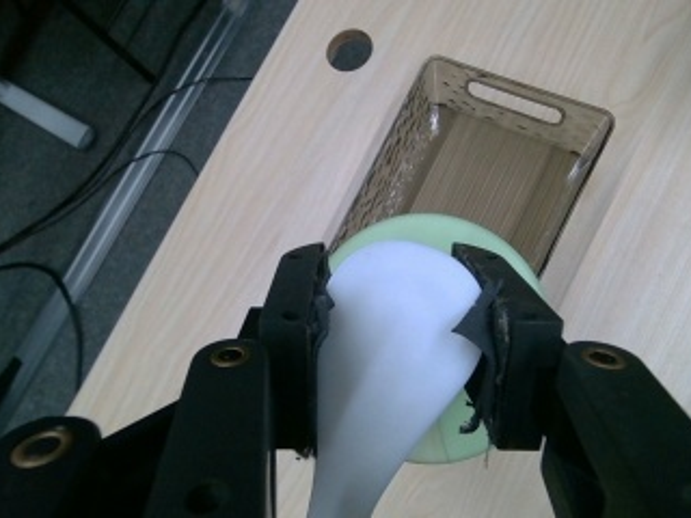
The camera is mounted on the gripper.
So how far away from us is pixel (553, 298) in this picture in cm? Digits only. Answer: 40.2
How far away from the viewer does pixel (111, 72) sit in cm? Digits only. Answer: 130.8
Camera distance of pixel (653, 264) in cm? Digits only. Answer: 38.8
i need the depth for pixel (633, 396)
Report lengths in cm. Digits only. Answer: 6.3
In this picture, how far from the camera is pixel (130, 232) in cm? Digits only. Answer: 121.8
